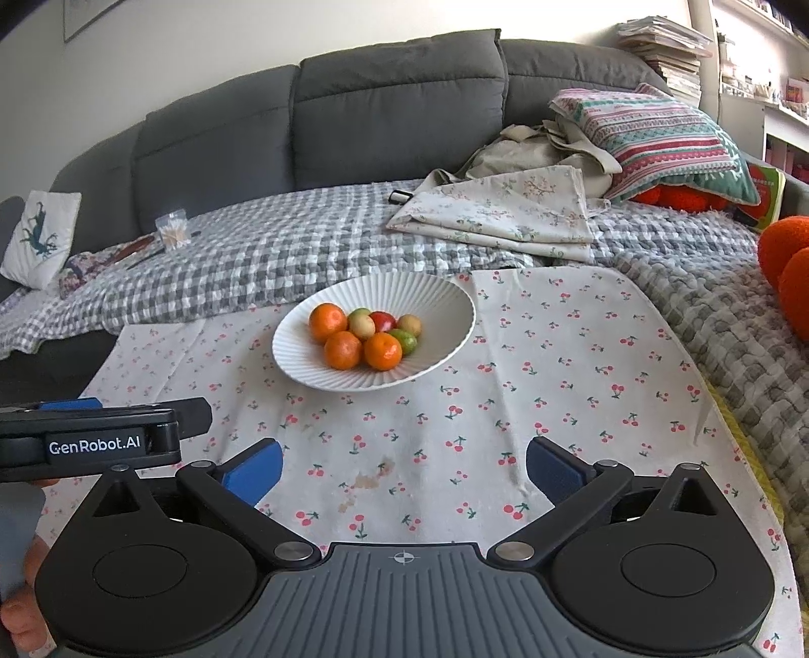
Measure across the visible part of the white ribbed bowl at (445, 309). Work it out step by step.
Physical size: about 21.2 cm
Edge pixels: (272, 355), (475, 308)
Size in the image = sqrt((475 - 272)^2 + (355 - 308)^2) = 208 px
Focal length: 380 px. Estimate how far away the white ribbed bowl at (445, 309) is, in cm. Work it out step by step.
Distance from the camera = focal length * physical size / size in the image = 380 * 21.2 / 208 = 38.7 cm
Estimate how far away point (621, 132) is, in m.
0.52
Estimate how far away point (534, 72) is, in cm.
78.3
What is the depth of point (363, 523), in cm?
25.2
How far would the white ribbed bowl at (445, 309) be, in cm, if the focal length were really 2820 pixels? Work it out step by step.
Distance from the camera = focal length * physical size / size in the image = 2820 * 21.2 / 208 = 287.4 cm
